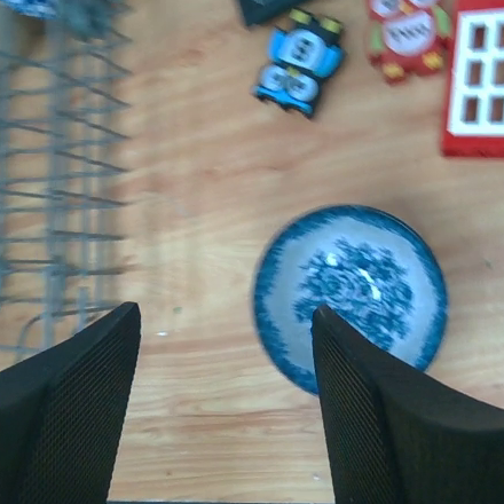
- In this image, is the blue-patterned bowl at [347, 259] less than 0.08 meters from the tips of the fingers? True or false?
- false
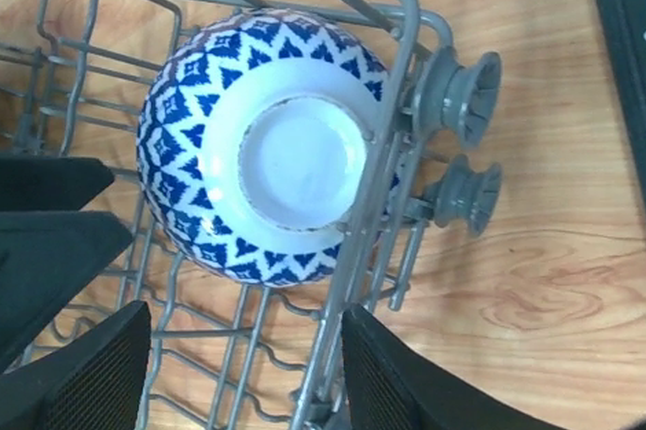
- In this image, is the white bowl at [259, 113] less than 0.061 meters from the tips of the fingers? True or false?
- false
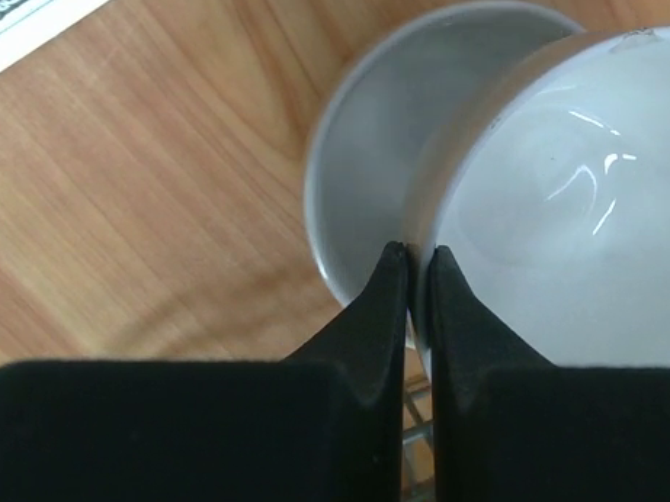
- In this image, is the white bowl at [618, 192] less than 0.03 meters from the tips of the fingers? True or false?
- false
